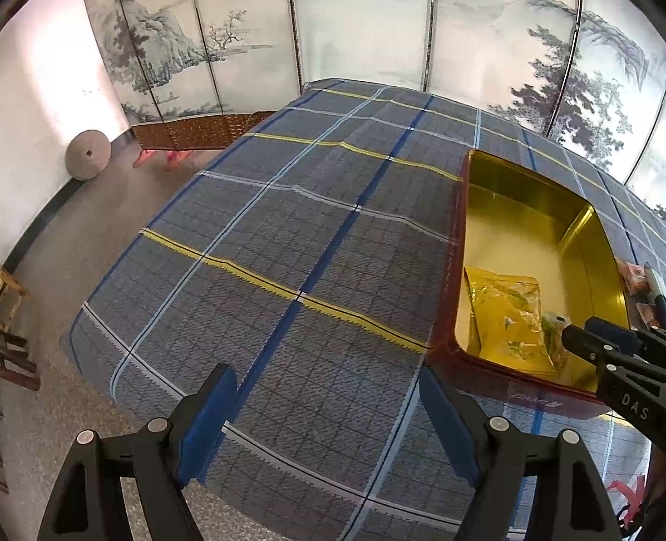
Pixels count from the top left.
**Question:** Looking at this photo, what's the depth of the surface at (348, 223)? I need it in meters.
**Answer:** 0.250m

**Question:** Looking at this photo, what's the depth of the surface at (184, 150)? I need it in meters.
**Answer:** 1.497m

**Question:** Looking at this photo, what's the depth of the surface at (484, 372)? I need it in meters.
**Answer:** 0.129m

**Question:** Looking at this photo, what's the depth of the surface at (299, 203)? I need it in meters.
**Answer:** 0.268m

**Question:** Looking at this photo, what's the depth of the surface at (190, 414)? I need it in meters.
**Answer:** 0.070m

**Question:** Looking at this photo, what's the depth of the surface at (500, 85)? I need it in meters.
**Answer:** 0.683m

